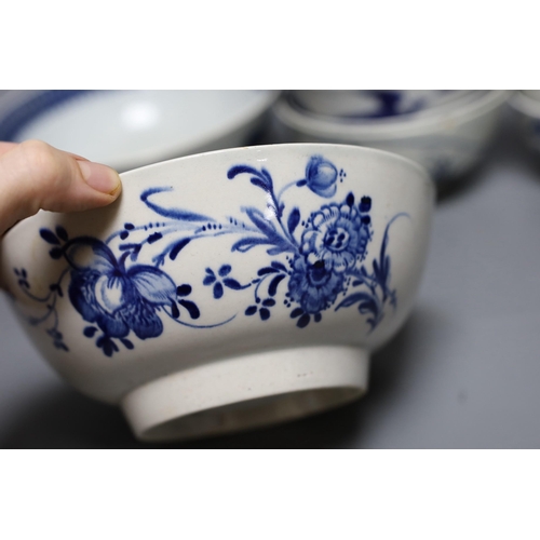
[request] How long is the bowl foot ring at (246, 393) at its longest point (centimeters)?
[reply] approximately 9.0 cm
